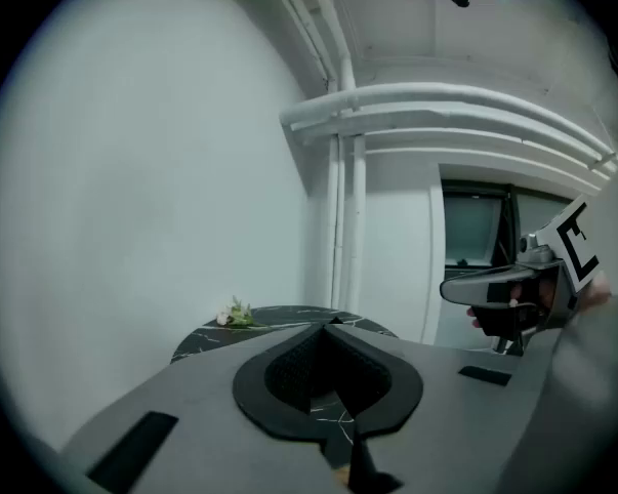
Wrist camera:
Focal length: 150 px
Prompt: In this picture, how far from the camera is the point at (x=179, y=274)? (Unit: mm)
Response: 488 millimeters from the camera.

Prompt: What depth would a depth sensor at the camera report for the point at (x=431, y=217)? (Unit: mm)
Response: About 918 millimeters.

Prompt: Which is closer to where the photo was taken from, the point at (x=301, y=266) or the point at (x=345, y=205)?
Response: The point at (x=345, y=205) is in front.

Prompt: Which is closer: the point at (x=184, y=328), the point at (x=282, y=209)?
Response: Looks like the point at (x=184, y=328).

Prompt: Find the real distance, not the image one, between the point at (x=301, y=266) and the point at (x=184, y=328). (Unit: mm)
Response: ~958 millimeters

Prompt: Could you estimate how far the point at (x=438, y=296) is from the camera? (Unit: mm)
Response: About 870 millimeters from the camera.

